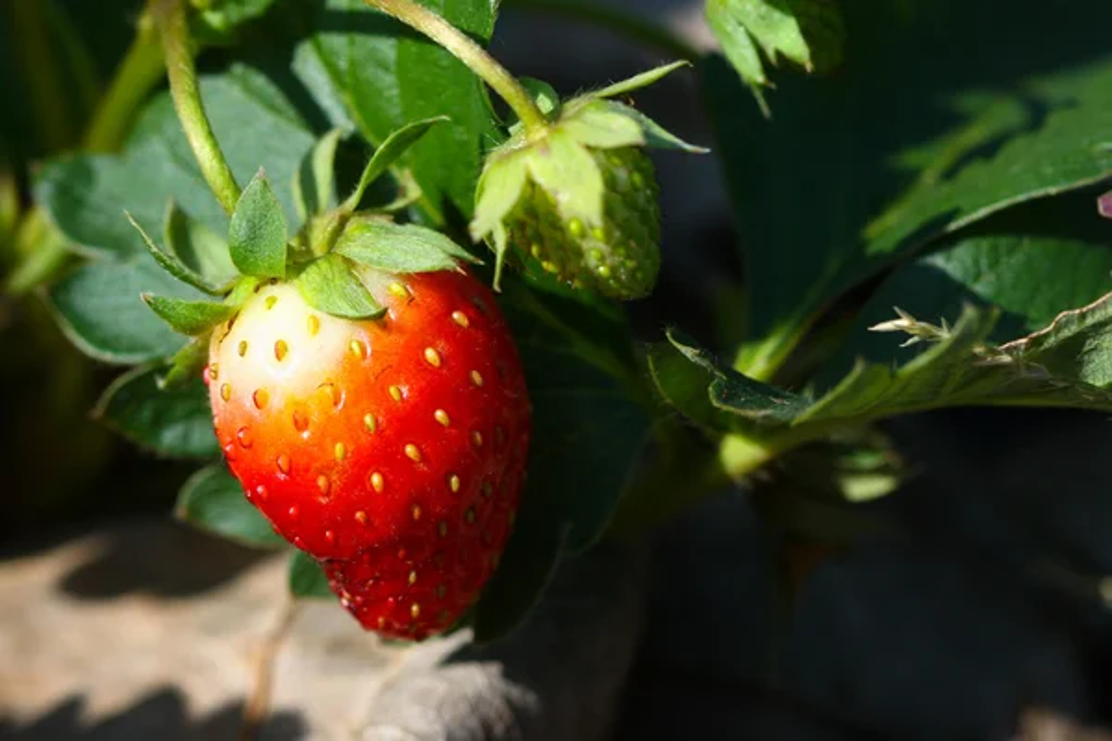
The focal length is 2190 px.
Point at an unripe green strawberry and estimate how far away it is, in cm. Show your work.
Location: (581, 195)
Edge pixels: (551, 273), (625, 82)
Span in the image = √((625 - 551)² + (273 - 82)²) = 205 px
True span ≈ 2.1 cm
Depth = focal length × true span / span in the image = 2190 × 2.1 / 205 = 22.4 cm
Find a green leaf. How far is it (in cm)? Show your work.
Location: (173, 165)
Edge pixels: (54, 221), (295, 110)
Span in the image = √((295 - 54)² + (221 - 110)²) = 265 px
True span ≈ 3.4 cm
Depth = focal length × true span / span in the image = 2190 × 3.4 / 265 = 28.1 cm
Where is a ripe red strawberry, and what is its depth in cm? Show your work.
Location: (379, 438)
Edge pixels: (290, 286), (464, 608)
Span in the image = √((464 - 290)² + (608 - 286)²) = 366 px
True span ≈ 3.9 cm
Depth = focal length × true span / span in the image = 2190 × 3.9 / 366 = 23.3 cm
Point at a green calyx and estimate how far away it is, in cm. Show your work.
Location: (295, 254)
Edge pixels: (147, 302), (414, 195)
Span in the image = √((414 - 147)² + (302 - 195)²) = 288 px
True span ≈ 3.0 cm
Depth = focal length × true span / span in the image = 2190 × 3.0 / 288 = 22.8 cm
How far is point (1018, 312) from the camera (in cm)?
26.8
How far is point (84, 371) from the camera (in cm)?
32.7
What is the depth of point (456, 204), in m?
0.252
